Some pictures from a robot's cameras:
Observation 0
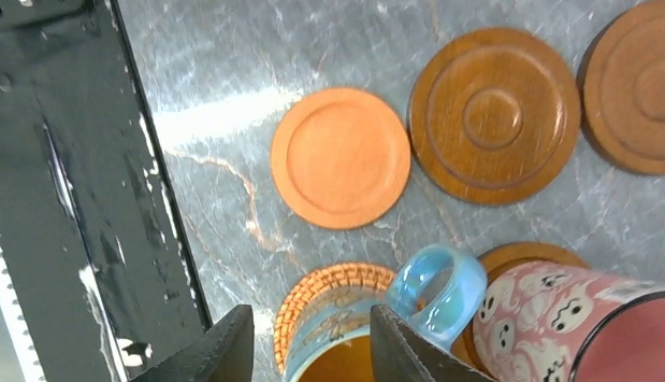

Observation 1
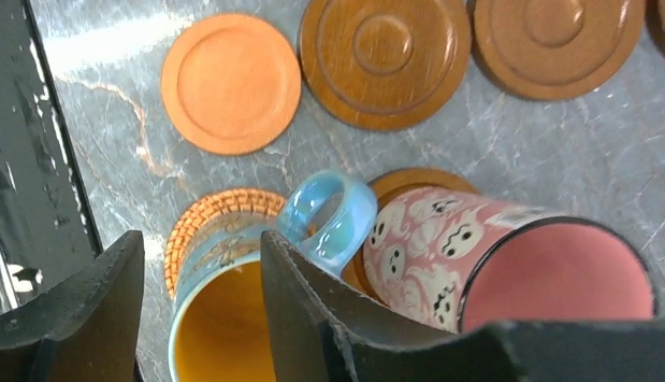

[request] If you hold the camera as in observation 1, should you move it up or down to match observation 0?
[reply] up
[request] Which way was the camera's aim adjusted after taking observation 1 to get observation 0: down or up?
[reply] up
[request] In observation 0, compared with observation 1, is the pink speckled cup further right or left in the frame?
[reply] right
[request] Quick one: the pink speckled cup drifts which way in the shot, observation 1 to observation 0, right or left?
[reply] right
